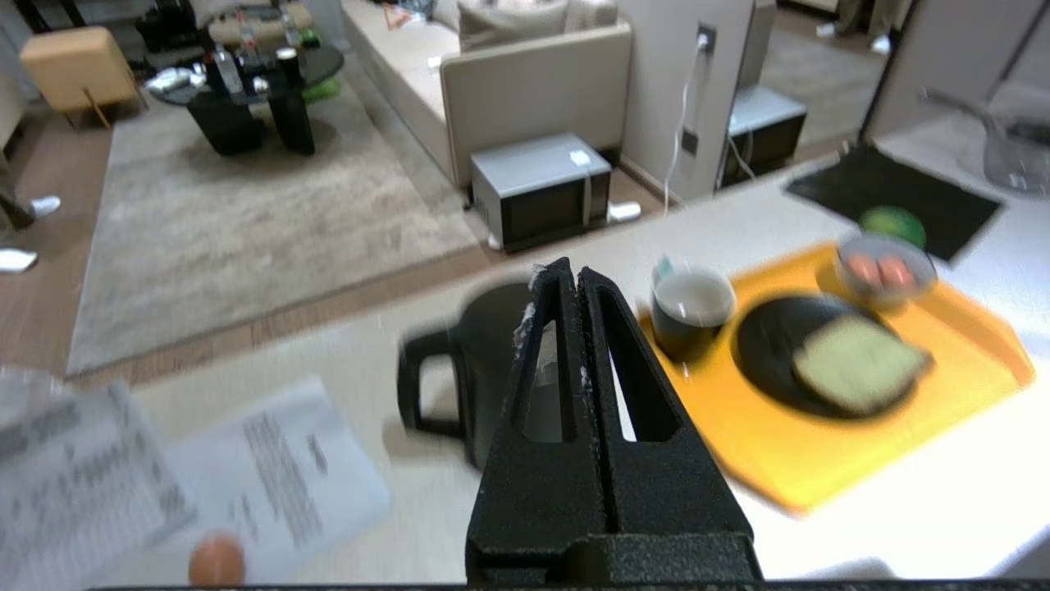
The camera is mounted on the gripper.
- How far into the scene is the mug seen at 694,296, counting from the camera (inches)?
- 25.5 in
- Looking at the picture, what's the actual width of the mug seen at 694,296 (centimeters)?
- 8.8 cm
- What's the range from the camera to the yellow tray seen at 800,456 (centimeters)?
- 56.7 cm
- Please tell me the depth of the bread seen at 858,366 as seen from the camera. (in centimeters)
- 60.3 cm
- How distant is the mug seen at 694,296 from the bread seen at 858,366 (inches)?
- 7.8 in
